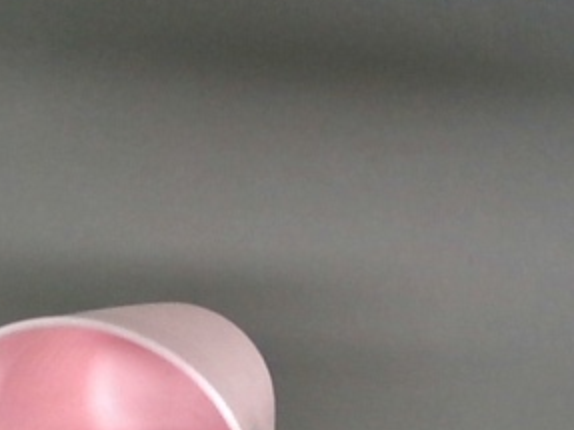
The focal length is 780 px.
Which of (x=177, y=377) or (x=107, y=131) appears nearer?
(x=177, y=377)

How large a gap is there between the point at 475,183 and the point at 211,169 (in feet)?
0.528

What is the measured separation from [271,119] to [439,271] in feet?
0.455

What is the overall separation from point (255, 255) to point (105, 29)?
0.541 feet

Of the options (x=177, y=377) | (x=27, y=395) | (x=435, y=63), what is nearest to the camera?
(x=27, y=395)

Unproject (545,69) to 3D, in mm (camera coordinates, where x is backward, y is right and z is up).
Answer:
(-461, 154, 87)

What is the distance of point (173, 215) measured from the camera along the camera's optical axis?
0.480 metres

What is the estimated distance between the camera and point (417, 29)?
463 millimetres

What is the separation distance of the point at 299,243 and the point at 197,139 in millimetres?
89

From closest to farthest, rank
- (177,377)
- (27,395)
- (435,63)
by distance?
(27,395) < (177,377) < (435,63)

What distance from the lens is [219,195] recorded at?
1.566 ft

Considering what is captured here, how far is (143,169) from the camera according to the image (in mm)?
478

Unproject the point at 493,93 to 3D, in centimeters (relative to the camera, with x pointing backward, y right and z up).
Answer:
(-46.4, 12.3, 7.3)

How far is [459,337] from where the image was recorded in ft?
1.570

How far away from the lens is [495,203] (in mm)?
470

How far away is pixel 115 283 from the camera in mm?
486

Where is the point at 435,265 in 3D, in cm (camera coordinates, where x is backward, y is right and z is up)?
(-47.5, 9.1, -3.1)

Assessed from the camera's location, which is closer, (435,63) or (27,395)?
(27,395)

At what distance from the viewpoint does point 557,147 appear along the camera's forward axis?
1.524 feet

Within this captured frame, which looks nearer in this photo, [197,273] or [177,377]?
[177,377]

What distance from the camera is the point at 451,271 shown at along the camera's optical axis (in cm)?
47.5

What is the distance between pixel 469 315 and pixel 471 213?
0.208 feet

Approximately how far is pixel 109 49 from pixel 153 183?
8.5 centimetres
